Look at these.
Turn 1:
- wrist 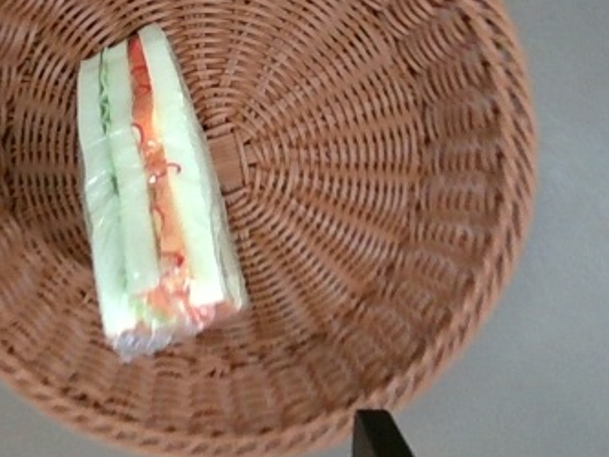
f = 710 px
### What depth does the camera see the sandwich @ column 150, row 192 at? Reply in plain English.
About 0.284 m.

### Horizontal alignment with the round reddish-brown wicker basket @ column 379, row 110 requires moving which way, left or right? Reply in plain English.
Right.

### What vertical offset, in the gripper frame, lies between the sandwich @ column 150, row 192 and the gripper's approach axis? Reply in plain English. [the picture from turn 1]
I'd say 0.032 m up.

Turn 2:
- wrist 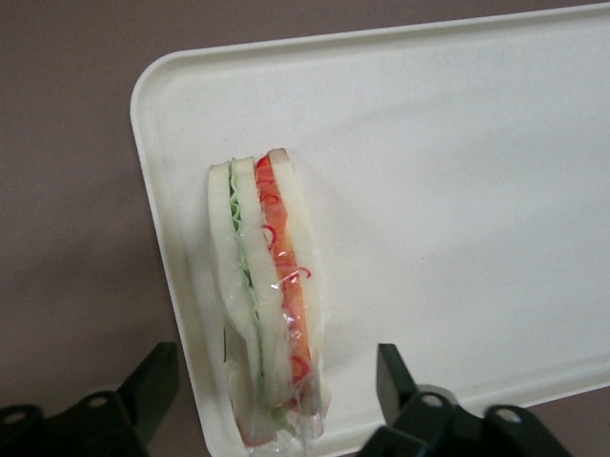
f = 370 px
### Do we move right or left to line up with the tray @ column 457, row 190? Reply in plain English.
Pretty sure it's right.

